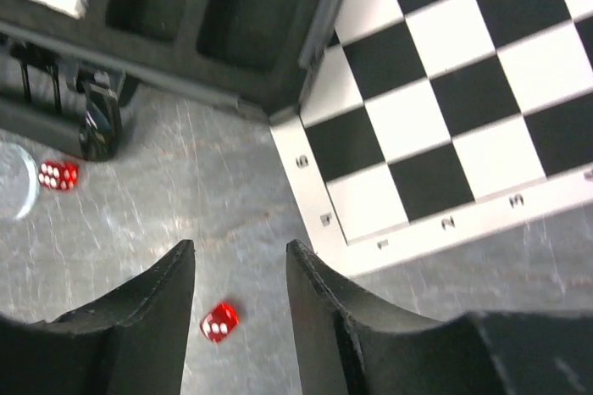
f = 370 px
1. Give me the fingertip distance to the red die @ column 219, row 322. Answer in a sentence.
The gap between the jaw tips and the red die @ column 219, row 322 is about 3.6 in.
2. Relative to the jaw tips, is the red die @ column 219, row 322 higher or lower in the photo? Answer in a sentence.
In the photo, the red die @ column 219, row 322 appears lower than the jaw tips.
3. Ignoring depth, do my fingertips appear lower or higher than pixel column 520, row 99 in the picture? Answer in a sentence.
In the picture, the fingertips appear lower than pixel column 520, row 99.
